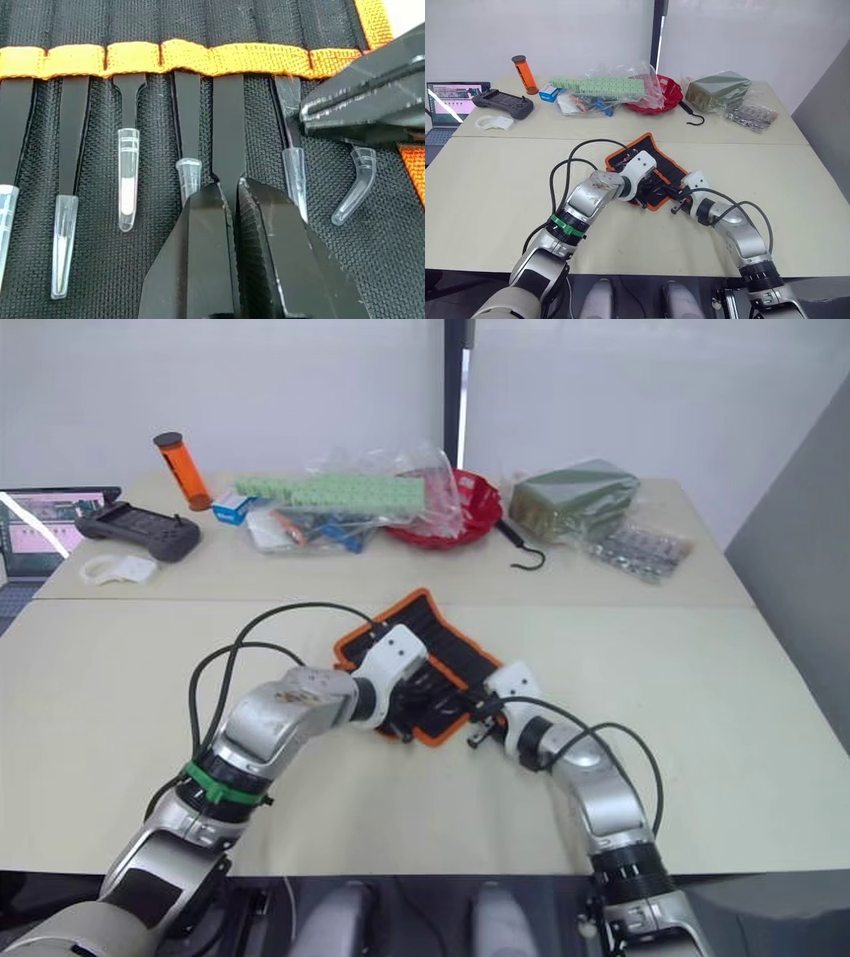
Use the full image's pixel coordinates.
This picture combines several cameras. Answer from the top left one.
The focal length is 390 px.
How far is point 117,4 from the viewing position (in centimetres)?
12.3

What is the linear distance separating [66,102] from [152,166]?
3.1 cm

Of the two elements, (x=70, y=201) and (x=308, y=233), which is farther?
(x=70, y=201)

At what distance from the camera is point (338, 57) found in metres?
0.124

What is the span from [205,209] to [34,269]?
0.048 meters

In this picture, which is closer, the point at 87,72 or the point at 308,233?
the point at 308,233

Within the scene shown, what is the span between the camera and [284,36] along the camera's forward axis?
0.412ft

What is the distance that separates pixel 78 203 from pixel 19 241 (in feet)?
0.057

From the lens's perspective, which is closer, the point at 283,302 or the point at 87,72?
the point at 283,302

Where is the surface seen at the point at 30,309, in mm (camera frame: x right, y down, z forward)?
(-43, 36, 91)

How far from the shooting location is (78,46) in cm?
11.6

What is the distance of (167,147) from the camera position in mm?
110

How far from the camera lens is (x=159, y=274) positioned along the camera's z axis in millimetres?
66

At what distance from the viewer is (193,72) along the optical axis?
0.119 metres

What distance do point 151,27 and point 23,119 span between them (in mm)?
48

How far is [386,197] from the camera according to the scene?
0.108 m

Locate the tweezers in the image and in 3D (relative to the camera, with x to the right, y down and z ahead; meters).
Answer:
[64,216], at (-0.038, 0.015, 0.099)

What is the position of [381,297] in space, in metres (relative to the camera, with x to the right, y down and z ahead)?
(0.041, 0.033, 0.095)
